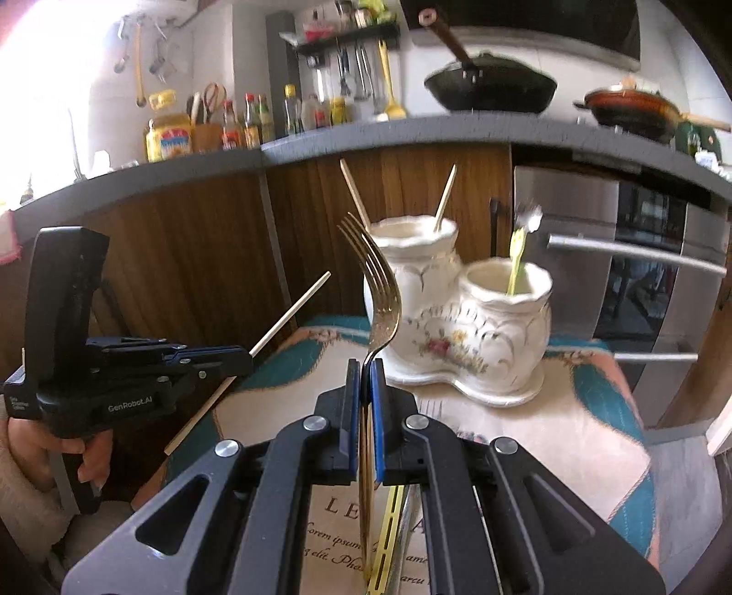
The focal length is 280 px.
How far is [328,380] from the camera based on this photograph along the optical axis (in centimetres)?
29.9

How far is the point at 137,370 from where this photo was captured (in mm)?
118

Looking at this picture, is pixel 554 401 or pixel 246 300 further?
pixel 246 300

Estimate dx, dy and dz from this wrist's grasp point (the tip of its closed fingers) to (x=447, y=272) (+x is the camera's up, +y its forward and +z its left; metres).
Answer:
(0.059, 0.088, -0.067)

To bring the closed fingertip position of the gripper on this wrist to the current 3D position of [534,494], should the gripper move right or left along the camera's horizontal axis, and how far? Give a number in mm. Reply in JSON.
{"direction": "right", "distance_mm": 41}

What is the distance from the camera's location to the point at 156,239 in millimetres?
326

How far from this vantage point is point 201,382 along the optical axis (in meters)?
0.15

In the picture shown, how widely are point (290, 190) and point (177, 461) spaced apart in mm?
499

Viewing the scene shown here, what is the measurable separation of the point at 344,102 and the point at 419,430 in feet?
3.57

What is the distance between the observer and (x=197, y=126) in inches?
26.55

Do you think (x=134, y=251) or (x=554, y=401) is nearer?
(x=554, y=401)

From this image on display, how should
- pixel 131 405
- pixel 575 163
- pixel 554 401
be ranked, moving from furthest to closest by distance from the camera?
pixel 575 163, pixel 554 401, pixel 131 405

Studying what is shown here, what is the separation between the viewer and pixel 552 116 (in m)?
0.64

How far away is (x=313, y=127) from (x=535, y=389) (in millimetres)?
965

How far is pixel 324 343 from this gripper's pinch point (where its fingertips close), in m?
0.23

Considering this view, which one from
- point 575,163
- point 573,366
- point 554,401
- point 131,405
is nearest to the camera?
point 131,405

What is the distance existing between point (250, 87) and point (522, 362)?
3.777ft

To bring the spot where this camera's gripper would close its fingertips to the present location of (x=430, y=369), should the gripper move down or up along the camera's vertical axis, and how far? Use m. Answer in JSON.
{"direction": "down", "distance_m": 0.029}

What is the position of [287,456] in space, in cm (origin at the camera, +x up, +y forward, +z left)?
(-4.0, 6.3, 1.9)

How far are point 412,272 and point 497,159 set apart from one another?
0.994ft

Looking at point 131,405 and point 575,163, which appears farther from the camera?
point 575,163

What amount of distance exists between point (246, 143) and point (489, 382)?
0.90m

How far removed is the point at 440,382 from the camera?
272 millimetres

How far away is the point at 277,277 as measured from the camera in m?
0.61

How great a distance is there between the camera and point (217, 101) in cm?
68.5

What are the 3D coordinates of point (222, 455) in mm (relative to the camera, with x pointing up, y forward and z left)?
(-42, 60, 37)

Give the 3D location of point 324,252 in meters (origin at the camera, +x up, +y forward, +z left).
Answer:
(0.096, 0.560, 0.077)
